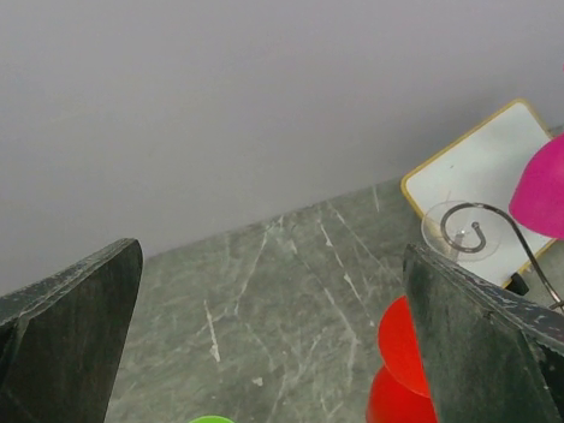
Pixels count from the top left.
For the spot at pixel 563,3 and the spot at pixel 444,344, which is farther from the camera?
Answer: The spot at pixel 563,3
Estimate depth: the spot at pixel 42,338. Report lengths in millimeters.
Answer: 89 millimeters
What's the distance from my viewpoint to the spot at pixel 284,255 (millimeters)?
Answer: 781 millimeters
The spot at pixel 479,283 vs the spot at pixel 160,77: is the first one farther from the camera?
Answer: No
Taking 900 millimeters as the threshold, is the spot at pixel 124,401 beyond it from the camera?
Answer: No
